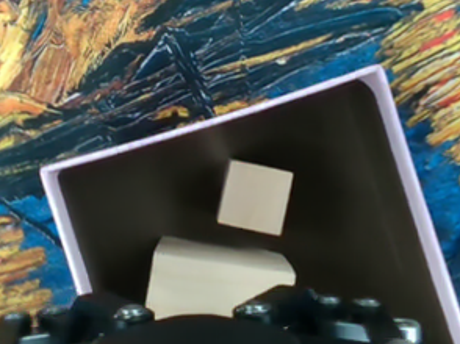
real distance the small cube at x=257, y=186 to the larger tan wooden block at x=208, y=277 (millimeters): 51
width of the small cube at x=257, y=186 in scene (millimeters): 30
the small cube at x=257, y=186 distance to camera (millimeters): 329
